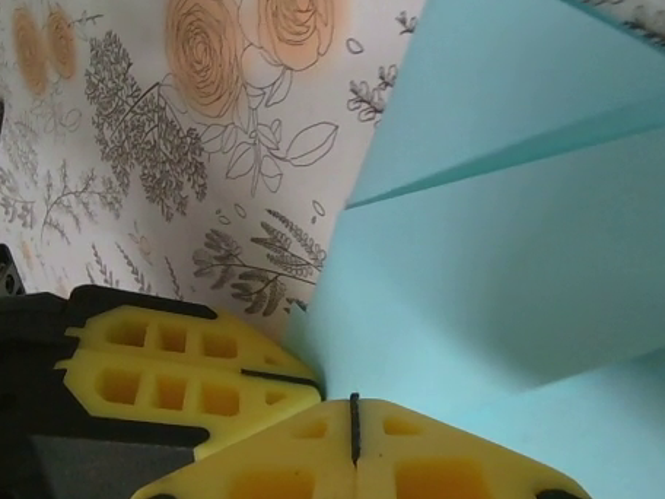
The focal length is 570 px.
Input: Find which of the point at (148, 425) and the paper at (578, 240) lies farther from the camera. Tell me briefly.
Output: The point at (148, 425), I'd say.
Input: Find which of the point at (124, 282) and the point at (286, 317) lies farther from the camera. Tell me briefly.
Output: The point at (124, 282), I'd say.
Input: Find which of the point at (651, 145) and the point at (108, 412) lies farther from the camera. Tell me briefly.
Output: The point at (108, 412), I'd say.
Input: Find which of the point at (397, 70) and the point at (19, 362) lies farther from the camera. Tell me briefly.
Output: The point at (19, 362), I'd say.
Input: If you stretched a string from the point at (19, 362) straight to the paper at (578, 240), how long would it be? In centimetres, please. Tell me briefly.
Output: Roughly 12.6 centimeters.
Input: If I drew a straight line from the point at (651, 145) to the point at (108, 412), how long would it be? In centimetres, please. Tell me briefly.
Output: roughly 11.8 centimeters
